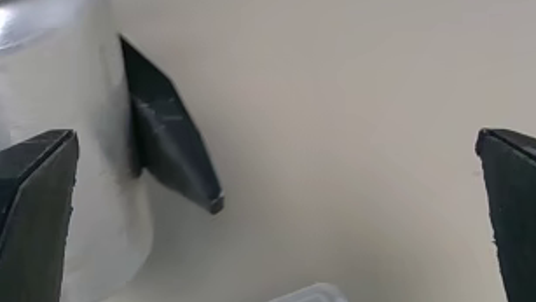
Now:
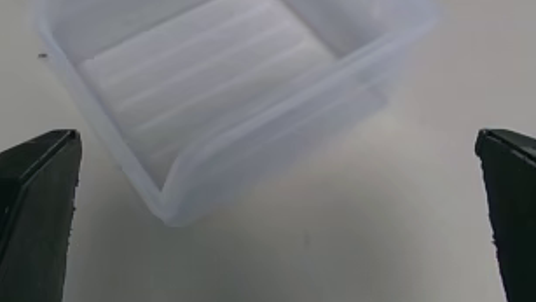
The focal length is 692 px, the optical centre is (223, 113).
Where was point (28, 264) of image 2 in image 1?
on the gripper
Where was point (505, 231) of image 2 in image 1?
on the gripper
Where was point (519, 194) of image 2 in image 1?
on the gripper
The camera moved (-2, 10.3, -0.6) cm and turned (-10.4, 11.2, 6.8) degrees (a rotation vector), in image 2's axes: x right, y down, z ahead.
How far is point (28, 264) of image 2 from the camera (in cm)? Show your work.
In image 1: it moves with the camera, so can't triangulate
Depth: about 9.6 cm
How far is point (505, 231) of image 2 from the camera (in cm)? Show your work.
In image 1: it moves with the camera, so can't triangulate
Depth: about 11.2 cm
